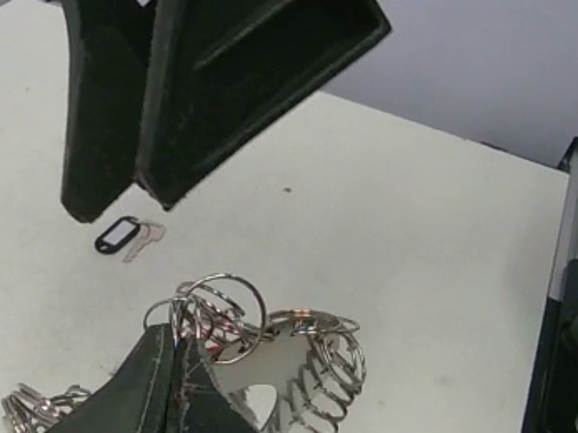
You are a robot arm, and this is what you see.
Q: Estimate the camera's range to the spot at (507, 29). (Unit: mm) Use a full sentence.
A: The spot at (507, 29) has a depth from the camera of 726 mm.
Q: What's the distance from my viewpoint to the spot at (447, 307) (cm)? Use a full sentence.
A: Relative to the camera, the spot at (447, 307) sits at a depth of 54.6 cm.
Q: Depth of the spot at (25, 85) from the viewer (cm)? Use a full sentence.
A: The z-distance from the camera to the spot at (25, 85) is 68.6 cm.
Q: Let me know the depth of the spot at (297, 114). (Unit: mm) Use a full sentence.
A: The camera sees the spot at (297, 114) at a depth of 727 mm.
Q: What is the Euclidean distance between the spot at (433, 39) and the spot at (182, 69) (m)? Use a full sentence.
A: The distance from the spot at (433, 39) to the spot at (182, 69) is 0.627 m.
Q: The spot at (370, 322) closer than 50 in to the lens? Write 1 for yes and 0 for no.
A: 1
